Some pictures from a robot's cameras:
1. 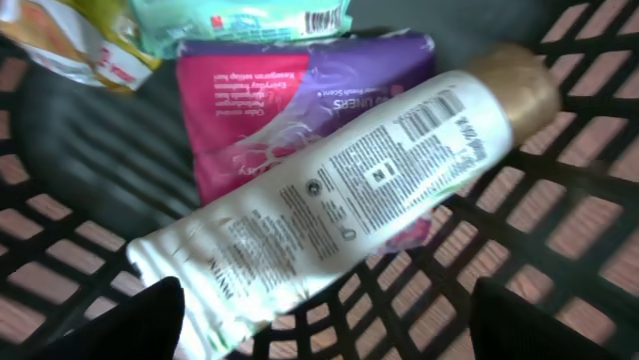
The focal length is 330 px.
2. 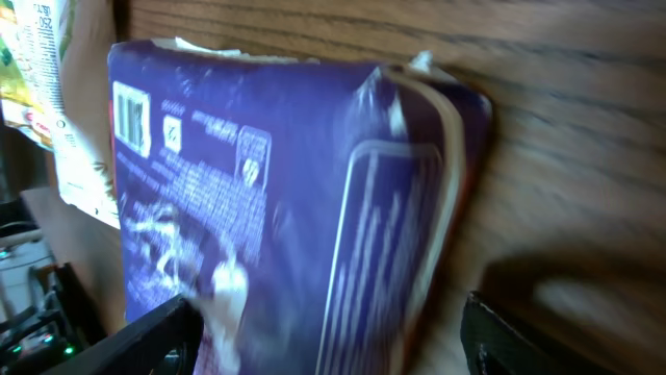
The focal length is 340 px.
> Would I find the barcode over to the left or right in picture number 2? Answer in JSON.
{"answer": "left"}
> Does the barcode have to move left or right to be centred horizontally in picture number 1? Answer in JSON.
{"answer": "left"}
